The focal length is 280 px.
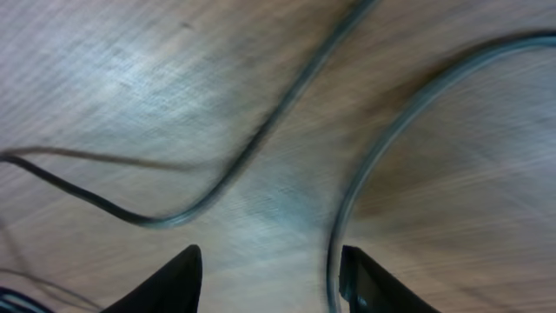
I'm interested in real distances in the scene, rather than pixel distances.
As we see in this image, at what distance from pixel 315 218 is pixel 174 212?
0.061 metres

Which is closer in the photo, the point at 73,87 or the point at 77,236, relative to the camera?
the point at 73,87

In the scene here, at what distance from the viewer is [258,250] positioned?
0.125 m

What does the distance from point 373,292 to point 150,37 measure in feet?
0.320

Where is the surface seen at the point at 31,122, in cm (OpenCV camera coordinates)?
(-9.9, -1.4, 11.4)

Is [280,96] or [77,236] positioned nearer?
[280,96]

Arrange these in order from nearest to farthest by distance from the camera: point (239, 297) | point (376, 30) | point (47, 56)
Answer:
point (376, 30)
point (47, 56)
point (239, 297)

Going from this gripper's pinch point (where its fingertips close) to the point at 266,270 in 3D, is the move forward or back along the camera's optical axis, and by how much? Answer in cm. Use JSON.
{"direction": "forward", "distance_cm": 3.5}

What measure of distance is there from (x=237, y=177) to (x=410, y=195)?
6.3cm

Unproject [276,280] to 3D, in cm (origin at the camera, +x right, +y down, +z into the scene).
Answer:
(0.1, 5.9, 13.2)

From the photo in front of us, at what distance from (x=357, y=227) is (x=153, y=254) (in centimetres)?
10.0

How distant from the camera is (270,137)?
0.321ft

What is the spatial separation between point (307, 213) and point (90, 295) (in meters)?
0.150

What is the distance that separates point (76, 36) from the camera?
9.3 cm

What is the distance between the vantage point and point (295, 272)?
0.418ft

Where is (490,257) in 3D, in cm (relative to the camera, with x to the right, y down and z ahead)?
(8.1, 3.8, 10.5)

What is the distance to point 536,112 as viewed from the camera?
0.079 m

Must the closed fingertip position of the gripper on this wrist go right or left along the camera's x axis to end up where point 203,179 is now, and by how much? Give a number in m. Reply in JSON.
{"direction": "left", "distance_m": 0.028}

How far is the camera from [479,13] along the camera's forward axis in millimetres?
71

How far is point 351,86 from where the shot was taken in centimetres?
8.5

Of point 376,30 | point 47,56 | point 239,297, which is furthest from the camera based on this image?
point 239,297

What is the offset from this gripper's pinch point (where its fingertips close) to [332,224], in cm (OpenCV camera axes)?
(2.3, -0.8, 1.6)

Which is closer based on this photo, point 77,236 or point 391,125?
point 391,125

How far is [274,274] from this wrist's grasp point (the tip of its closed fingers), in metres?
0.041

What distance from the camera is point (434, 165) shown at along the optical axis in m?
0.092

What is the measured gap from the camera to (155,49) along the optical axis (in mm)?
90

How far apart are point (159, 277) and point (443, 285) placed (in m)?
0.111
